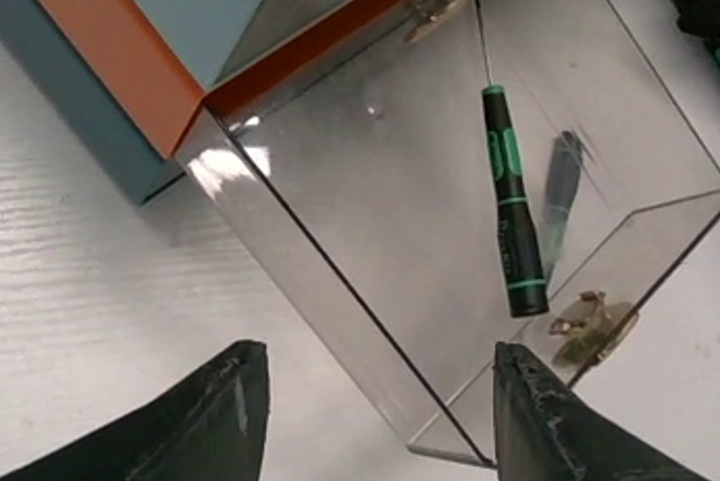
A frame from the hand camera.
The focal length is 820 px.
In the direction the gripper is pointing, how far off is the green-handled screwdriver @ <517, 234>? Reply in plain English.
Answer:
Roughly 14.2 cm.
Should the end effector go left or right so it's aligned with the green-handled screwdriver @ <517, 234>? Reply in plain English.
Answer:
Right for the green-handled screwdriver @ <517, 234>.
